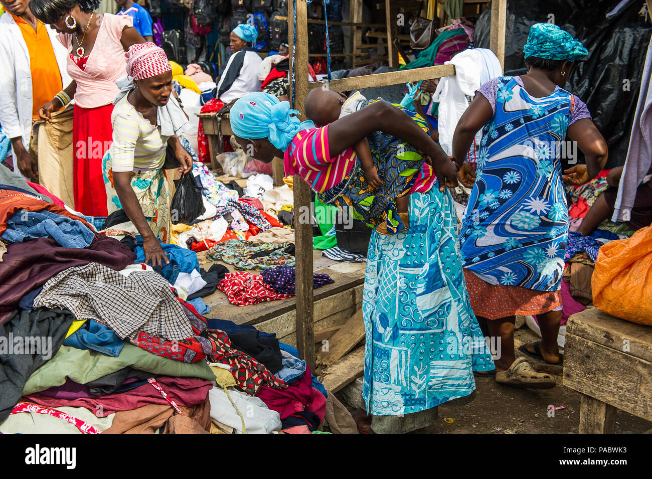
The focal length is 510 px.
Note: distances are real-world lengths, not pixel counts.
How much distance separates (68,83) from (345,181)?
4.09 metres

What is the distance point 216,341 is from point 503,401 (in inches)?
76.6

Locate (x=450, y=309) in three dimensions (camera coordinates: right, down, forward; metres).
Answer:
(0.61, 0.34, 2.49)

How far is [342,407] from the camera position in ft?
9.55

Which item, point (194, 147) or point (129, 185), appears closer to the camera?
point (129, 185)

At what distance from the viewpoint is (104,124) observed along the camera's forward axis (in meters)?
3.81

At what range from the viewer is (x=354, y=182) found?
90.1 inches

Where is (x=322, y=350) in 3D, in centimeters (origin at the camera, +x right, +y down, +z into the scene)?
(-3, 80, 363)

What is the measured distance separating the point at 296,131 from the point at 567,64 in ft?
5.50

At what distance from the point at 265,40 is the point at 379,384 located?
7.55 m

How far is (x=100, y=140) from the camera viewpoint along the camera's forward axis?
12.6ft

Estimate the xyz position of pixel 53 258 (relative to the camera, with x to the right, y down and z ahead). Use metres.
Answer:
(-1.24, 0.08, 2.31)

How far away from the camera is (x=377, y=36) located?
7934 millimetres

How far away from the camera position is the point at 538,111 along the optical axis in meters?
2.81

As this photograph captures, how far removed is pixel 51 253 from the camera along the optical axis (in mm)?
2307

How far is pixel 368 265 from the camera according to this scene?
259 cm

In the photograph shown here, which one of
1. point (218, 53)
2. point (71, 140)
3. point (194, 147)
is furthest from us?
point (218, 53)

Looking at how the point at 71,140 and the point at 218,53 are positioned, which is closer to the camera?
the point at 71,140

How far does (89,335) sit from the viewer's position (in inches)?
83.4

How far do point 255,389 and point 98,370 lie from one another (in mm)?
775

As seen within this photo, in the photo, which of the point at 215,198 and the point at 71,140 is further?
the point at 215,198

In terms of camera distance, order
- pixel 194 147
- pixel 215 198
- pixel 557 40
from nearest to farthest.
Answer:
1. pixel 557 40
2. pixel 215 198
3. pixel 194 147

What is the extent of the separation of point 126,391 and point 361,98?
8.77 ft
